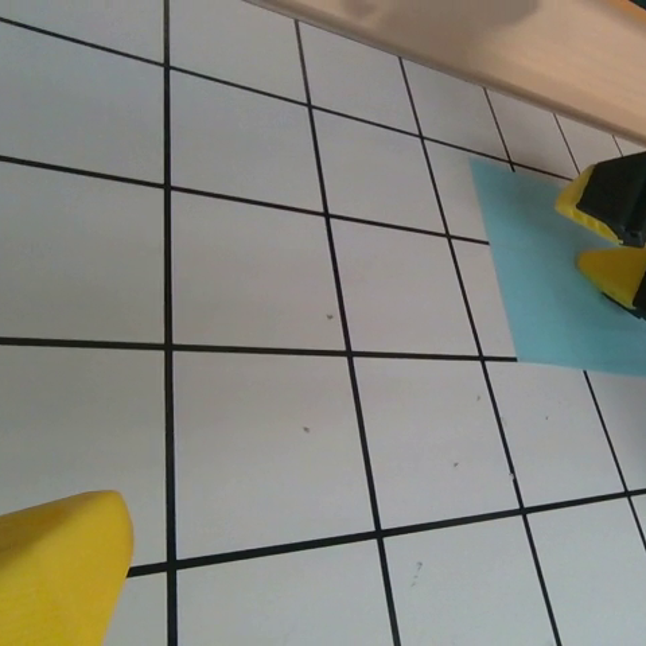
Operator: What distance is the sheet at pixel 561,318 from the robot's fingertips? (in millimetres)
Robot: 360 millimetres
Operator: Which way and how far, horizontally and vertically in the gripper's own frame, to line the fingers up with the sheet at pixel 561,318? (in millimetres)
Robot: right: 138 millimetres, down: 110 millimetres
